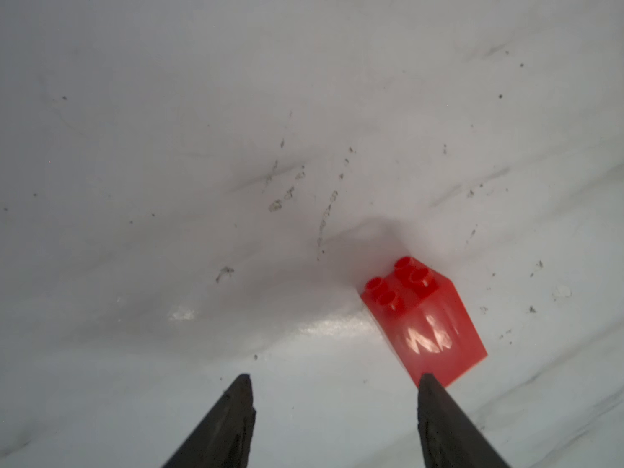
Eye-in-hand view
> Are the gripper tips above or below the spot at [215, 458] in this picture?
Above
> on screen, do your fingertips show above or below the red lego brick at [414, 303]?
Below
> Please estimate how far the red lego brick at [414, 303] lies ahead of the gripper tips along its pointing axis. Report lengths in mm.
21 mm
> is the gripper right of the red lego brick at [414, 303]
No
